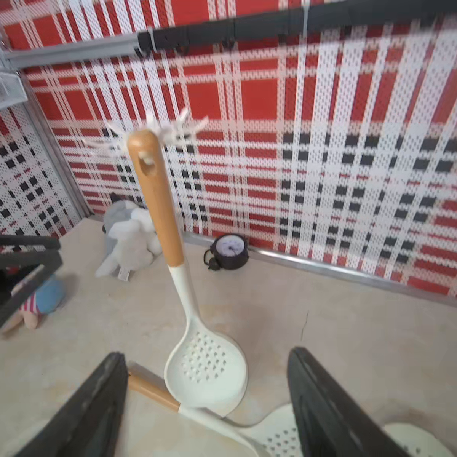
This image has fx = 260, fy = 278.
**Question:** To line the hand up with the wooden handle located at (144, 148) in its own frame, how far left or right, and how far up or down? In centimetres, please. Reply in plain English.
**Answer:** Aligning the claw with the wooden handle located at (144, 148) in the gripper's own frame takes 4.2 cm to the left and 5.4 cm up.

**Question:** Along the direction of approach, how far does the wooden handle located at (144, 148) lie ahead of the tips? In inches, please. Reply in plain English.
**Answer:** The fingertips would draw level with the wooden handle located at (144, 148) after a forward move of 4.5 in.

